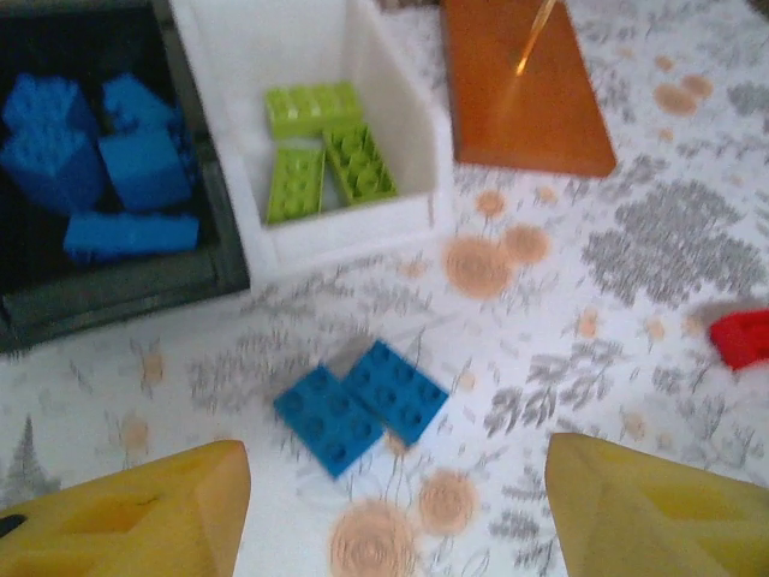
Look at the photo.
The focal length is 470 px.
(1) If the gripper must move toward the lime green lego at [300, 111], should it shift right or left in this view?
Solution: left
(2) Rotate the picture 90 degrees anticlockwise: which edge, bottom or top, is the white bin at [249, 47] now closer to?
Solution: bottom
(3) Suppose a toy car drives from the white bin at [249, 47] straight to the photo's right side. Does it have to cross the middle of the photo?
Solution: yes
